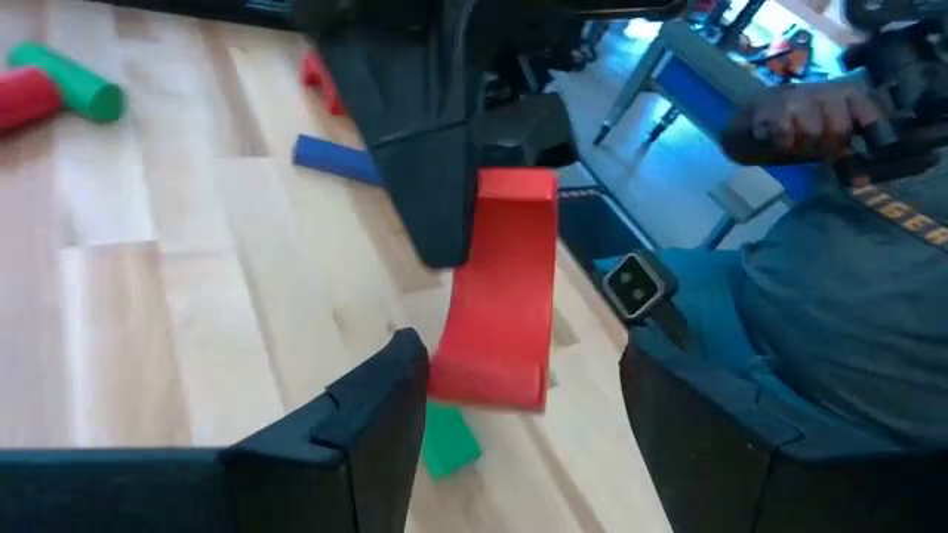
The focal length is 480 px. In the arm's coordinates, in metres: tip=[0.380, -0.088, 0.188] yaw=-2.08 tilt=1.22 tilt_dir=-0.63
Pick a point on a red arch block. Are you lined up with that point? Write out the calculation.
Red arch block: at (492, 356)
Where the gripper would land if lowered vertically: (515, 366)
Gap right in the image ≈ -0.005 m
Gap up in the image ≈ 0.003 m
Image right, in the arm's axes = (cos(yaw), sin(yaw)) = (cos(-2.08), sin(-2.08)) = (-0.487, -0.873)
Image up, in the arm's axes = (-sin(yaw), cos(yaw)) = (0.873, -0.487)
Move = gap right × image right + gap up × image up = -0.005 × (-0.487, -0.873) + 0.003 × (0.873, -0.487) = (0.005, 0.003) m
New position = tip + move = (0.380, -0.088) + (0.005, 0.003) = (0.385, -0.085) m
Distance to move = √(0.005² + 0.003²) = 0.006 m
Lined up (within 0.02 m)? 0.006 < 0.02, so yes
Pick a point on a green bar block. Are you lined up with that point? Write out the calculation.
Green bar block: at (94, 96)
Where the gripper would land if lowered vertically: (515, 366)
Gap right in the image ≈ -0.243 m
Gap up in the image ≈ 0.246 m
Image right, in the arm's axes = (cos(yaw), sin(yaw)) = (cos(-2.08), sin(-2.08)) = (-0.487, -0.873)
Image up, in the arm's axes = (-sin(yaw), cos(yaw)) = (0.873, -0.487)
Move = gap right × image right + gap up × image up = -0.243 × (-0.487, -0.873) + 0.246 × (0.873, -0.487) = (0.333, 0.092) m
New position = tip + move = (0.380, -0.088) + (0.333, 0.092) = (0.713, 0.004) m
Distance to move = √(0.333² + 0.092²) = 0.345 m
Lined up (within 0.02 m)? 0.345 ≥ 0.02, so no
